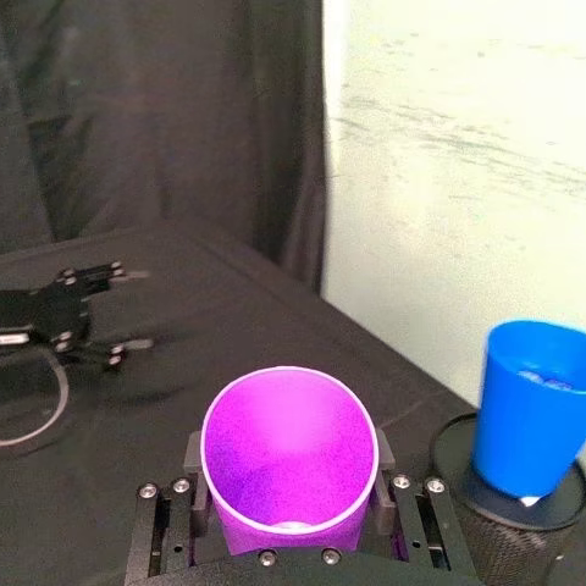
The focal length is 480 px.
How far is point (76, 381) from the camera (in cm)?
49.1
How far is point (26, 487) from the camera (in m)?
0.381
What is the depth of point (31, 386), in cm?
48.4
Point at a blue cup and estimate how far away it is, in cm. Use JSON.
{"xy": [582, 372], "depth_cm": 25.5}
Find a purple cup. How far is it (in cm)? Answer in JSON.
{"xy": [289, 440], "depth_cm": 17.1}
